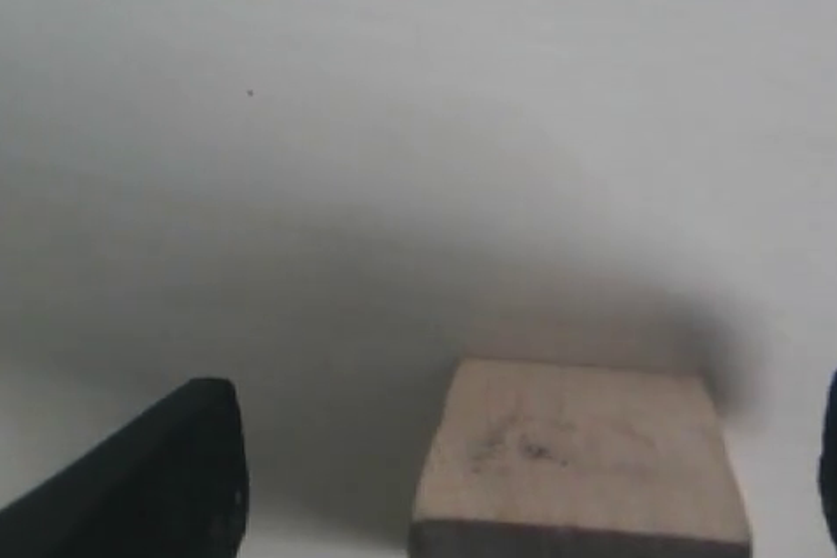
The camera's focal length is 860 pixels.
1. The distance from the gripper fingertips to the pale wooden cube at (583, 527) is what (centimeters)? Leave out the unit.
2.2
